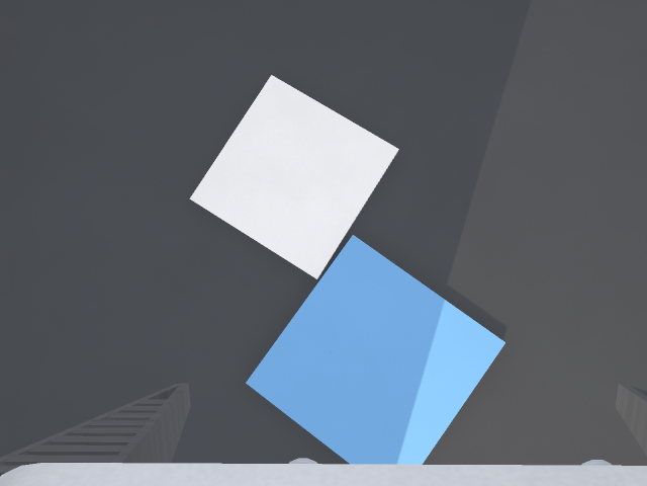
Next, the distance between the tile at <375, 361> and pixel <53, 51>. Give it in millimeters. 201
Report the depth value at pixel <53, 51>. Give it in millimeters. 251
Is pixel <318, 15> more than 150 millimeters from where the picture was taken? yes
What's the spatial distance between pixel <55, 97> and pixel <570, 314>? Give it in millimeters. 242
What's the spatial distance between pixel <397, 335> and pixel <150, 22>? Give it in millimeters. 178
What's the distance to the tile at <375, 361> from the camera position? Give it in millimeters. 218
Guess how far pixel <224, 371> is from the lens. Give it in millimeters. 226
What depth would a depth sensor at the camera report for pixel <397, 335>? Give it in millimeters. 219
